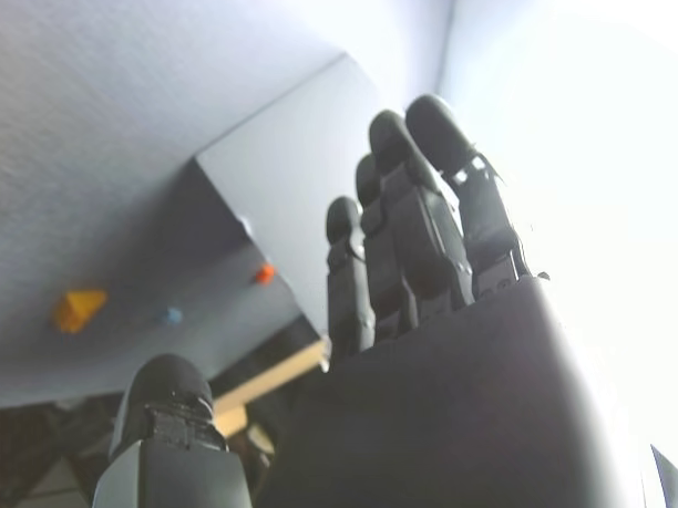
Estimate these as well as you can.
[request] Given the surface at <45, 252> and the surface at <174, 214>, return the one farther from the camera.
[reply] It's the surface at <174, 214>.
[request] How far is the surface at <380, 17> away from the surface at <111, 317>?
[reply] ~38.2 cm
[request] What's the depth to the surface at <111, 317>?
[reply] 39.8 cm, roughly.
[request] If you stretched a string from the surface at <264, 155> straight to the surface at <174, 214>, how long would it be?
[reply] They're about 10.5 cm apart.
